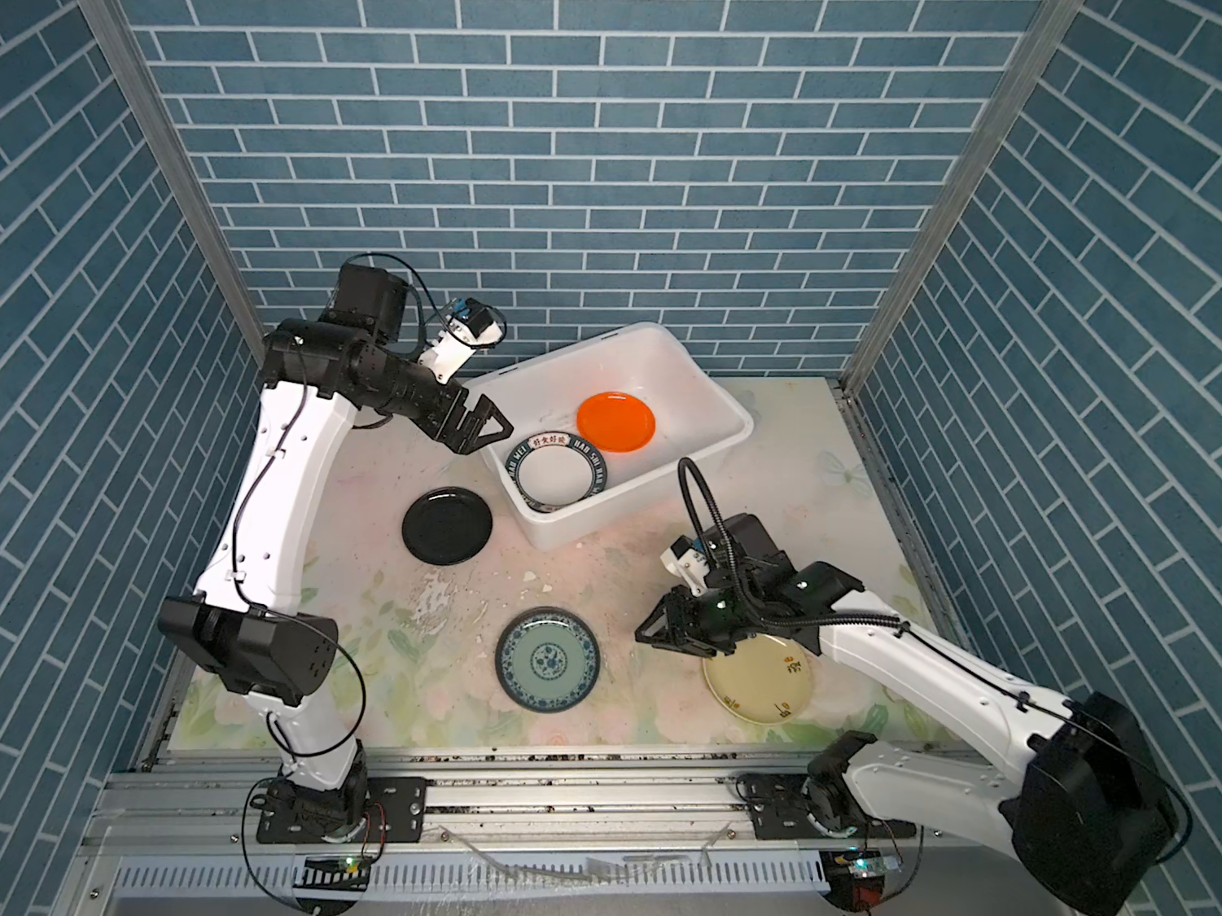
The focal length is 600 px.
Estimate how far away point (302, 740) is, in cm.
56.4
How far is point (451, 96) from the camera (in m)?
0.846
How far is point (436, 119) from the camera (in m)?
0.872
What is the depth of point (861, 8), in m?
0.772
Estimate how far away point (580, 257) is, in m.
1.048
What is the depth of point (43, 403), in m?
0.671
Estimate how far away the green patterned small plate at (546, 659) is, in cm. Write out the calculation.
Actual size ≈ 14.8 cm
Opposite edges: (508, 622), (583, 696)
Size in the image = √((583 − 508)² + (696 − 622)²) = 105 px
Depth = focal length × actual size ÷ size in the image = 600 × 14.8 ÷ 105 = 84.6 cm
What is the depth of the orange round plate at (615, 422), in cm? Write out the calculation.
Actual size ≈ 15.4 cm
Opposite edges: (575, 422), (655, 422)
Size in the image = 655 − 575 = 80 px
Depth = focal length × actual size ÷ size in the image = 600 × 15.4 ÷ 80 = 115.5 cm
